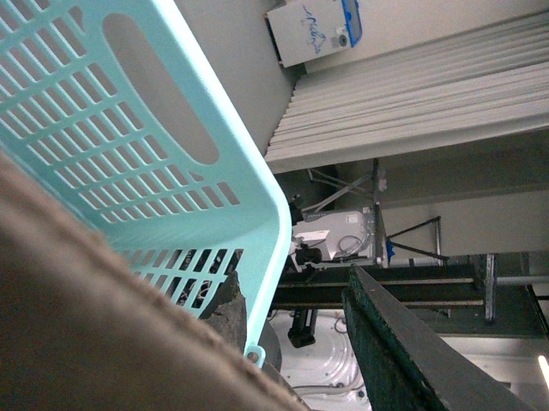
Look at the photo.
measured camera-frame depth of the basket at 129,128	24.3 cm.
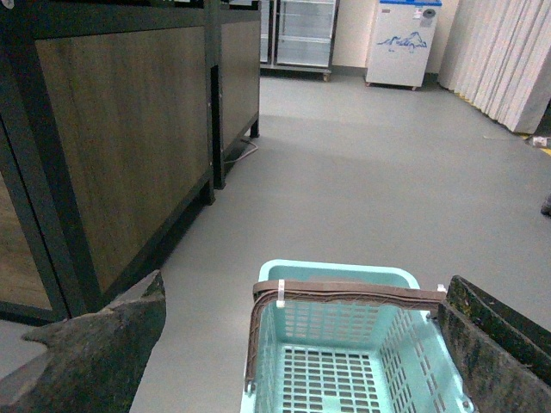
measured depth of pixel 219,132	115.3 cm.
